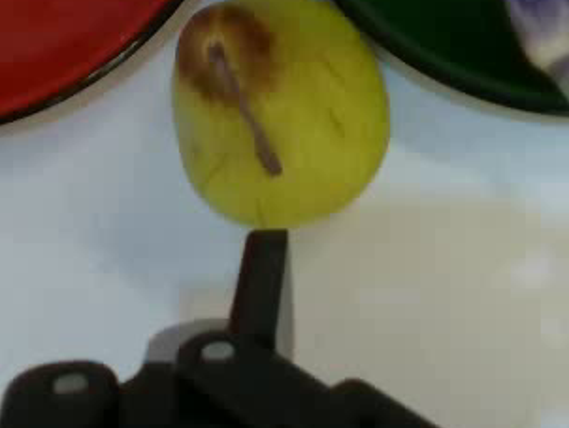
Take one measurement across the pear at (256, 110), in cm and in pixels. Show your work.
Physical size ≈ 7.1 cm
Opposite edges: (174, 110), (387, 110)
Size in pixels = 387 − 174 = 213 px
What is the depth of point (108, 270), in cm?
42.1
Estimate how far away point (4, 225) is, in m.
0.43
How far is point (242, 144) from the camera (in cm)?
33.5
